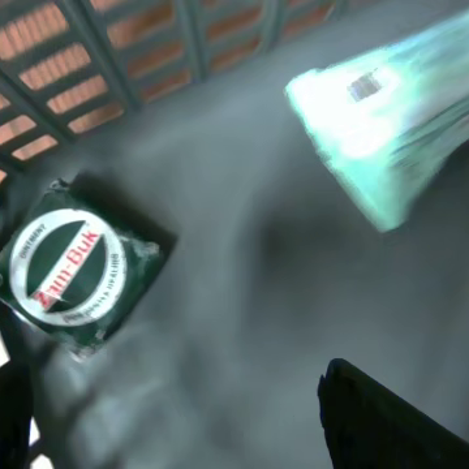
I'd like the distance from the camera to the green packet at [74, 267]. Close to 205 millimeters.
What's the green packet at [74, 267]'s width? Around 68 millimeters, I'd say.
